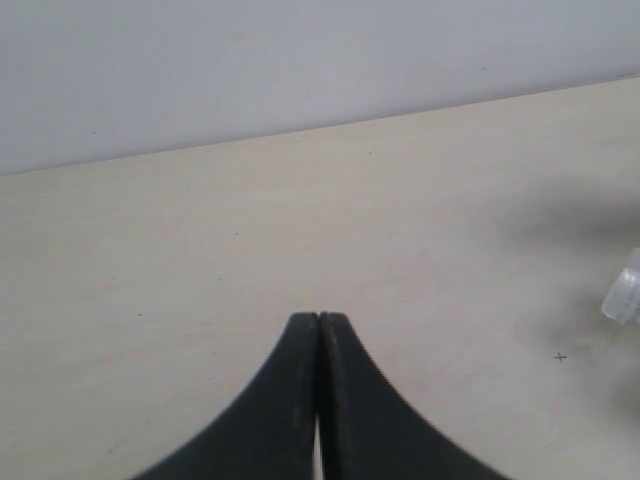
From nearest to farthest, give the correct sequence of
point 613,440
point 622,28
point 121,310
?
point 613,440 < point 121,310 < point 622,28

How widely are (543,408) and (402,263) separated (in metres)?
0.160

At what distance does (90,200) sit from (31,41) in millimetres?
169

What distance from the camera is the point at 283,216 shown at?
50.5cm

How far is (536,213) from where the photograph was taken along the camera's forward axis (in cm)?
49.9

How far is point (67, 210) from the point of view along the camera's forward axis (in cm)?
52.3

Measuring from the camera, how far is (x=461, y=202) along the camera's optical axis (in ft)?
1.693

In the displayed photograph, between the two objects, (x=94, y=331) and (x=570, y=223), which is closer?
(x=94, y=331)

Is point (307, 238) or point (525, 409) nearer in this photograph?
point (525, 409)

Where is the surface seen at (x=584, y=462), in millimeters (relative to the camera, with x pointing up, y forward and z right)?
(-153, 311, 167)

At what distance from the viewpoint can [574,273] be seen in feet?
1.428

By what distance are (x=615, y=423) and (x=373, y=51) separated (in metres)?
0.462

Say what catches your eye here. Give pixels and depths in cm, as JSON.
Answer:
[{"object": "bottle cap", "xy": [626, 289], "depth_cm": 36.3}]

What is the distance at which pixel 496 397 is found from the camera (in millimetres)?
346

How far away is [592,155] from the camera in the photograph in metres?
0.580

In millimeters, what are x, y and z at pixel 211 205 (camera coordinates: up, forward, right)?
(13, 522, -113)

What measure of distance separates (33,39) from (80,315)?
0.953 ft

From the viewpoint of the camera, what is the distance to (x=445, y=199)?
521 millimetres
